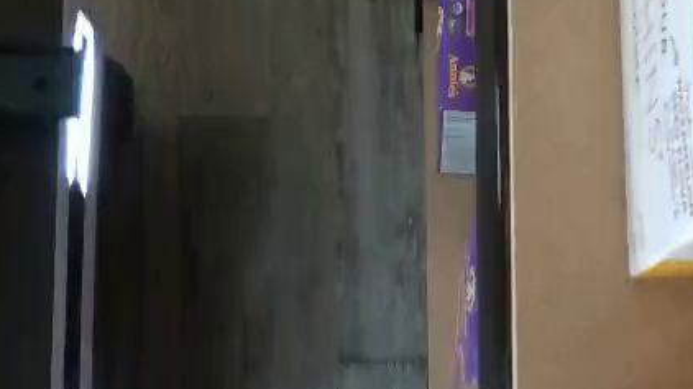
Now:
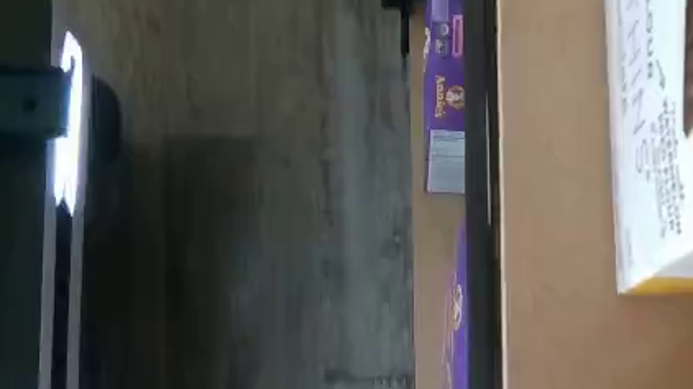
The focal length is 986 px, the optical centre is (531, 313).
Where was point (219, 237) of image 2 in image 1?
[232, 218]
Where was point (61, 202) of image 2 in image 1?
[74, 184]
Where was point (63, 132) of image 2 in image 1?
[74, 112]
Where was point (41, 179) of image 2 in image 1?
[53, 161]
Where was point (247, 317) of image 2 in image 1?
[260, 299]
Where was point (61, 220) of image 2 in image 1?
[74, 203]
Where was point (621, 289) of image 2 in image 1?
[633, 273]
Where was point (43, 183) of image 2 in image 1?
[55, 164]
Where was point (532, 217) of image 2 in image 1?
[543, 199]
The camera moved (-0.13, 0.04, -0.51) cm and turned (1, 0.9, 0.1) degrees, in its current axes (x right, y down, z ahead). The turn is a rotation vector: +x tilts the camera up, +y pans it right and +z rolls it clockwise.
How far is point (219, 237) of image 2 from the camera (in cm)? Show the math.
Match in image 1: (232, 218)
Lens distortion: small
Without the rotation = (232, 218) rotated by (-1, -0.9, -0.1) degrees = (215, 235)
Shift in x = 215 - 219 = -4 px, too small to triangulate
Depth ≈ 96.0 cm
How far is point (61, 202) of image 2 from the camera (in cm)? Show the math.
Match in image 1: (74, 184)
Lens distortion: small
Without the rotation = (74, 184) rotated by (-1, -0.9, -0.1) degrees = (56, 201)
Shift in x = 56 - 61 = -5 px, too small to triangulate
Depth ≈ 64.4 cm
